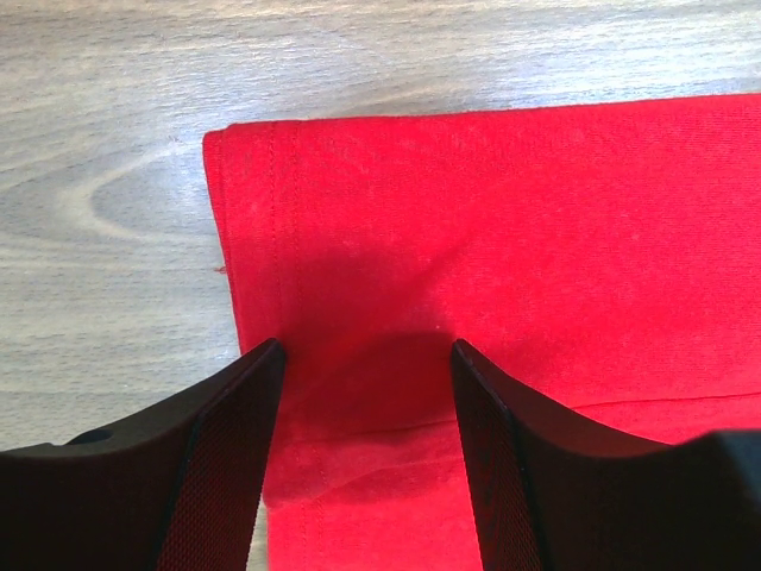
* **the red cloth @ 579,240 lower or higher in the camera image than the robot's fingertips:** Higher
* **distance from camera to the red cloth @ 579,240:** 0.142 m
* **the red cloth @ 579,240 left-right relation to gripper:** Right
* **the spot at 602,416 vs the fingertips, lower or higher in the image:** Lower
